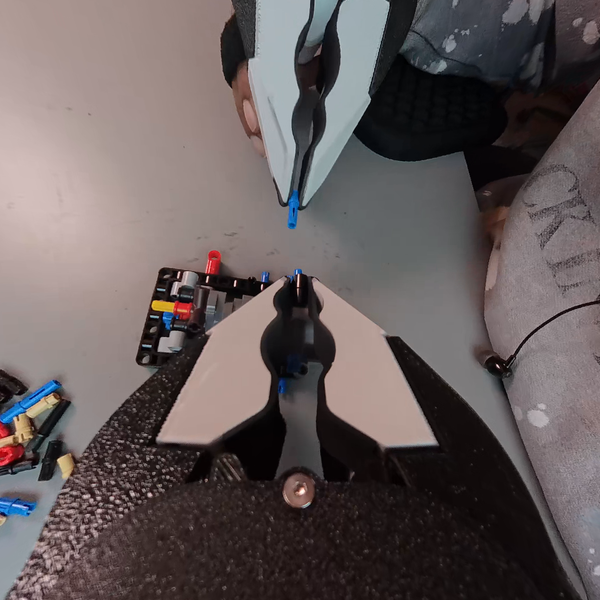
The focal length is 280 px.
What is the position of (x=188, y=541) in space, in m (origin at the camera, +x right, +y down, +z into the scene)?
(-0.018, 0.039, 0.044)

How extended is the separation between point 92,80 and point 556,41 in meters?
0.37

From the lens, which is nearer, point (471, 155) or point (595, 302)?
point (595, 302)

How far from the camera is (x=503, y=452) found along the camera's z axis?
6.1 centimetres

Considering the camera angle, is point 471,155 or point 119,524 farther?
point 471,155

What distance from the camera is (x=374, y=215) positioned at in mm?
221

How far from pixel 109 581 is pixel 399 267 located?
20.6 centimetres

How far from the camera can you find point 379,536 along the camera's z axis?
0.146 ft

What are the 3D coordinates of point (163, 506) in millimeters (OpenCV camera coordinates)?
(-24, 37, 48)

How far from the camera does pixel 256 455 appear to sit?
14.3 centimetres

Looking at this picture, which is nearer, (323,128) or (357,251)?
(323,128)

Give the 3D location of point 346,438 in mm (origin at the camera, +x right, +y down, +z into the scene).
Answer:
(12, 35, 68)

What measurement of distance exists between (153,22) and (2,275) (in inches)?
9.69

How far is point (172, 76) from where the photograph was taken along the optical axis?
0.758ft

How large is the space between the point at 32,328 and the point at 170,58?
9.18 inches

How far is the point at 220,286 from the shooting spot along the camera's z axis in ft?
0.53

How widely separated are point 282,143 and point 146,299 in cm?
11.4

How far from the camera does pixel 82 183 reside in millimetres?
181

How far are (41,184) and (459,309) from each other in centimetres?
28.7

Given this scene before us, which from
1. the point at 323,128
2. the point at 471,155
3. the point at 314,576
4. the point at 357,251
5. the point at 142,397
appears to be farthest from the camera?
the point at 471,155

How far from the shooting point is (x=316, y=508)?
48 millimetres

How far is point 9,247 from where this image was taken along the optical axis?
158mm

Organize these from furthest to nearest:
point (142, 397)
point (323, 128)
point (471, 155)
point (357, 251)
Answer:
point (471, 155) → point (357, 251) → point (323, 128) → point (142, 397)
